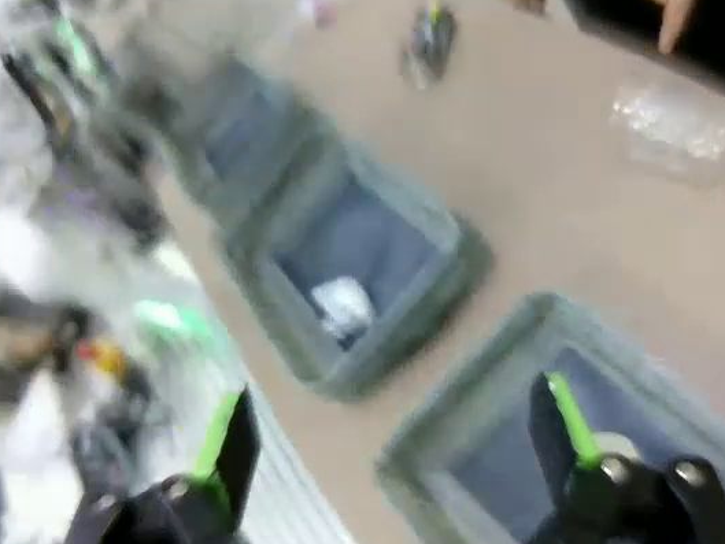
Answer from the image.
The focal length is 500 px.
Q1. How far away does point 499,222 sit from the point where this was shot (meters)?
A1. The camera is 0.498 m from point 499,222.

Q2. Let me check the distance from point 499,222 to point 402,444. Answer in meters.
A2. ~0.239 m

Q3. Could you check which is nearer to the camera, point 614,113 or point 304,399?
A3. Point 614,113 is nearer.

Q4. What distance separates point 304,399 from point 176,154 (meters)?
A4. Estimated: 0.501 m.

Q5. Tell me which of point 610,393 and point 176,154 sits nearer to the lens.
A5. That would be point 610,393.

